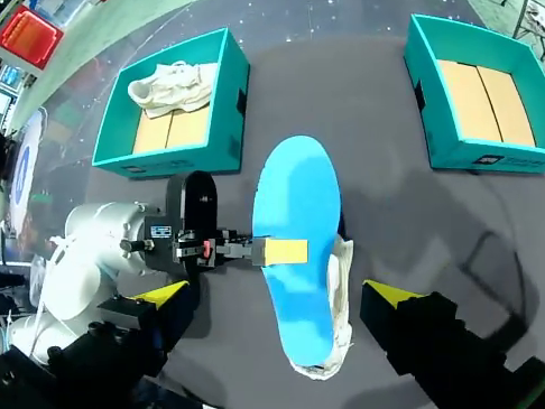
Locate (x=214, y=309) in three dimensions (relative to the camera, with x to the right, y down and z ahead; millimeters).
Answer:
(-127, 232, 477)

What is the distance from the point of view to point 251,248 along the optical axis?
0.692ft

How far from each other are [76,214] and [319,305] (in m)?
0.36

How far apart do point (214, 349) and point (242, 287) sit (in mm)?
178

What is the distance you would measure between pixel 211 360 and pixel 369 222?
469 millimetres

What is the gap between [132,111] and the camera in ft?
1.93

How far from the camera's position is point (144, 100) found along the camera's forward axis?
0.51 meters

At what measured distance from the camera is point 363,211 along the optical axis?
1.381ft

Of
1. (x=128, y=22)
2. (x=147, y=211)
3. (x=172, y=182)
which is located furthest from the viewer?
(x=128, y=22)

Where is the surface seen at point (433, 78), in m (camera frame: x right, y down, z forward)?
(0.282, -0.220, 0.304)

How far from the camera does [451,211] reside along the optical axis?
1.207ft

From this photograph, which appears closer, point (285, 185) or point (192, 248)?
point (192, 248)

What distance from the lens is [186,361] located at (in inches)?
18.85

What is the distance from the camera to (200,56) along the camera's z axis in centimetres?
48.5

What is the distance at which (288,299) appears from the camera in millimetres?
226

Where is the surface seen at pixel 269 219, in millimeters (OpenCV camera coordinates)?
(-3, 14, 234)

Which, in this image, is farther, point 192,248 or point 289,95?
point 289,95

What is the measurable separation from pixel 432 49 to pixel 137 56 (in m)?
2.63

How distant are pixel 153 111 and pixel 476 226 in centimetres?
83.2

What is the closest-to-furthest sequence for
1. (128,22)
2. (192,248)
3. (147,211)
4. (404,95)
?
(192,248)
(147,211)
(404,95)
(128,22)

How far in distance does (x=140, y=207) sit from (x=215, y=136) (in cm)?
19.2

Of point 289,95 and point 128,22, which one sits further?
point 128,22

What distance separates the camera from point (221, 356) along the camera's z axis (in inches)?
17.95
